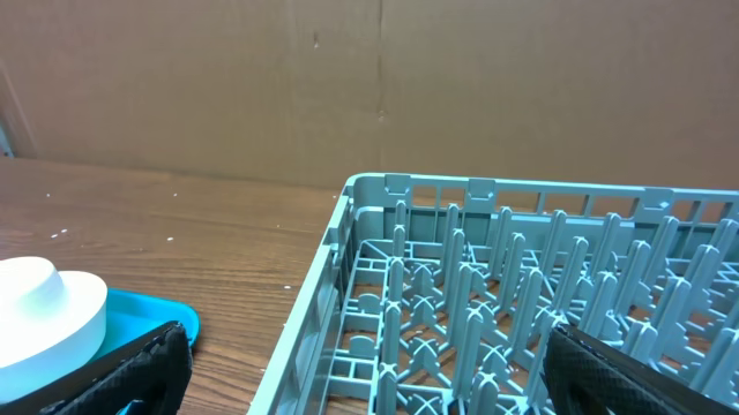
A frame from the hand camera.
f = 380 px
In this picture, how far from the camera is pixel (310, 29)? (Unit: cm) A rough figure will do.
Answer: ~56 centimetres
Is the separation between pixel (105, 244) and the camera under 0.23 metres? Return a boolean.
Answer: False
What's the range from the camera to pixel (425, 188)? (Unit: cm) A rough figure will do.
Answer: ~47 centimetres
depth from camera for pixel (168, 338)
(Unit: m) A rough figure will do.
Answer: ~0.09 metres
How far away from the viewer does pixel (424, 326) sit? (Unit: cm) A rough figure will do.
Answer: ~34 centimetres
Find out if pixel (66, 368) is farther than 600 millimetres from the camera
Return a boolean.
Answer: False
